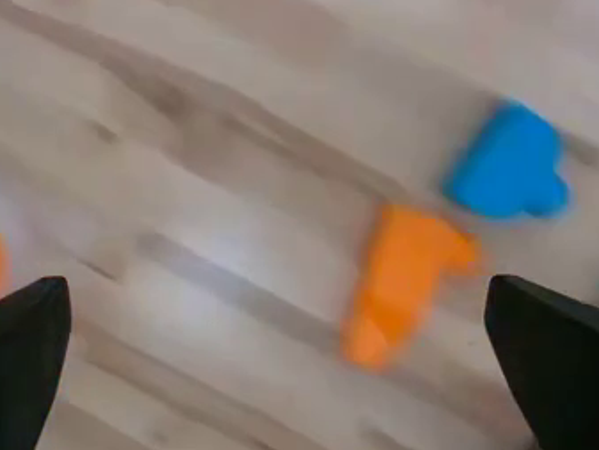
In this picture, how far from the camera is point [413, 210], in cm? 37.1 cm
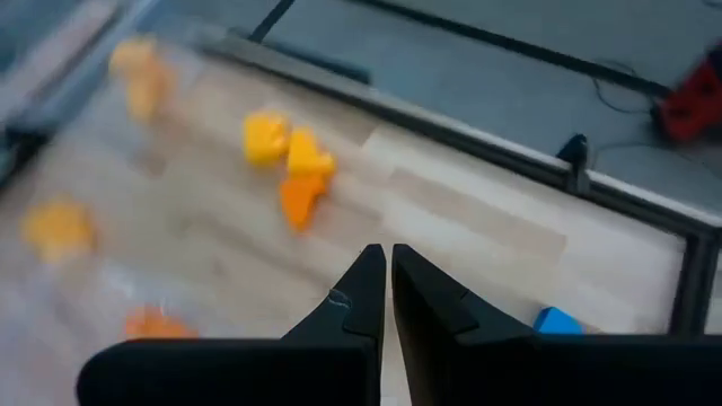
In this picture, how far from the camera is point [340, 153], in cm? 50.6 cm
